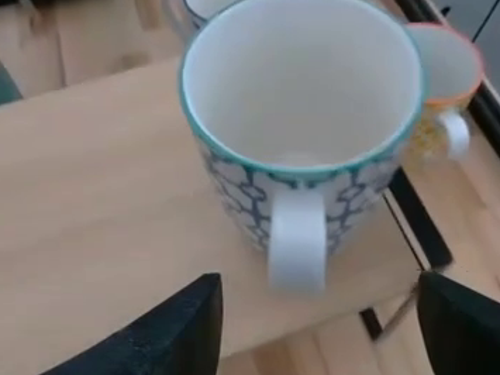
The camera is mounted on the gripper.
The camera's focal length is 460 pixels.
Up or down in the image to point at the blue-patterned white mug located at (303, 74)?

up

Up or down in the image to point at the yellow-dotted mug located at (450, 54)?

up

Should the end effector go left or right so it's aligned with the yellow-dotted mug located at (450, 54)?

right

How far in front of the end effector tip, along its axis, is the blue-patterned white mug located at (303, 74)? Roughly is fine.

roughly 10 cm

Looking down the gripper's axis, how far ahead of the tips is the yellow-dotted mug located at (450, 54)? Roughly is fine.

roughly 31 cm

